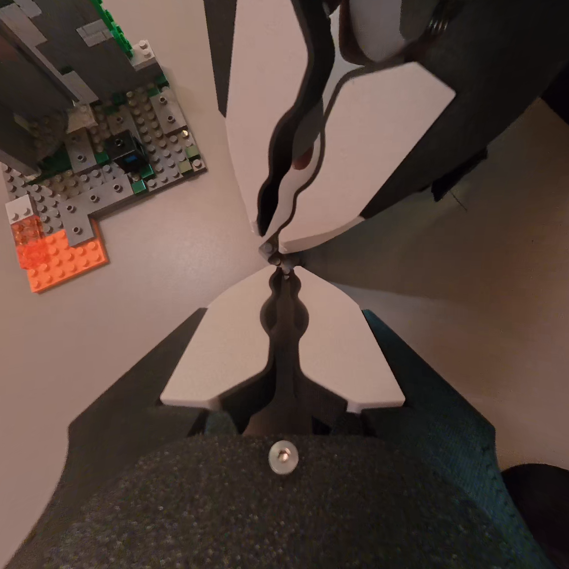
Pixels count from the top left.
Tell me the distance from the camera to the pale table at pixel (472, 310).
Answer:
5.4 in
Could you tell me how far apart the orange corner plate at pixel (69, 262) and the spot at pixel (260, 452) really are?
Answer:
6.9 in
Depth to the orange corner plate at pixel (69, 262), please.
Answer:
6.2 in
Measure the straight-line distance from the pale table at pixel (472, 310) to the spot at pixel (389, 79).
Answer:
5.0 in
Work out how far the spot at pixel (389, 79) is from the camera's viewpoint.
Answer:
2.5 in
